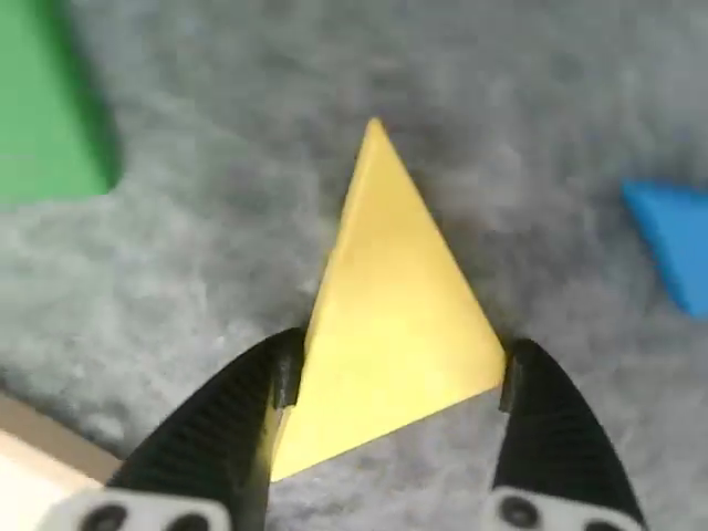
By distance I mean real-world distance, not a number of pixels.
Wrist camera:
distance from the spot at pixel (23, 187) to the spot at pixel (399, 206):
0.069 meters
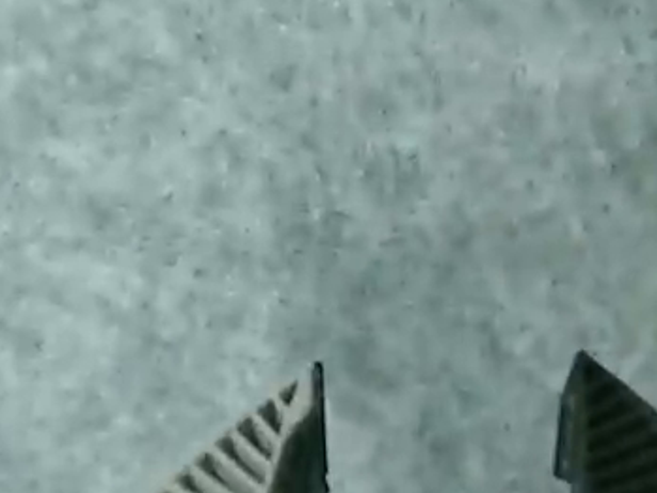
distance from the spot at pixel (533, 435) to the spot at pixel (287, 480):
0.045 meters
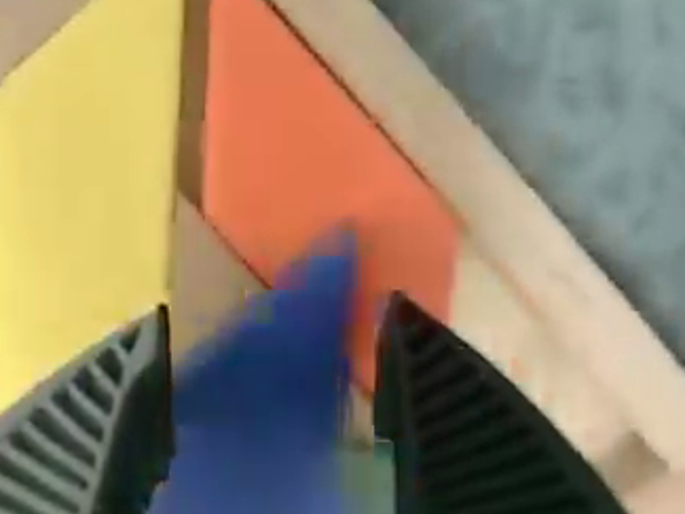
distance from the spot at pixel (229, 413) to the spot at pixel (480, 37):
0.059 meters
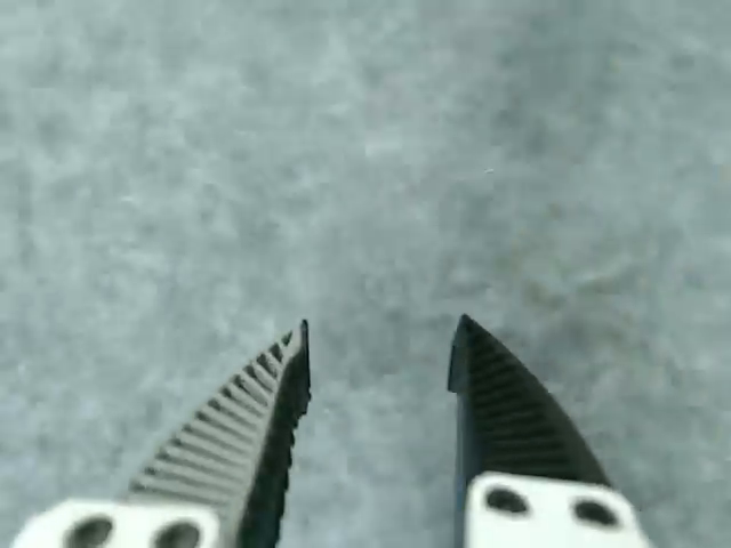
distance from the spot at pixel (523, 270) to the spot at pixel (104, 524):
0.120 meters
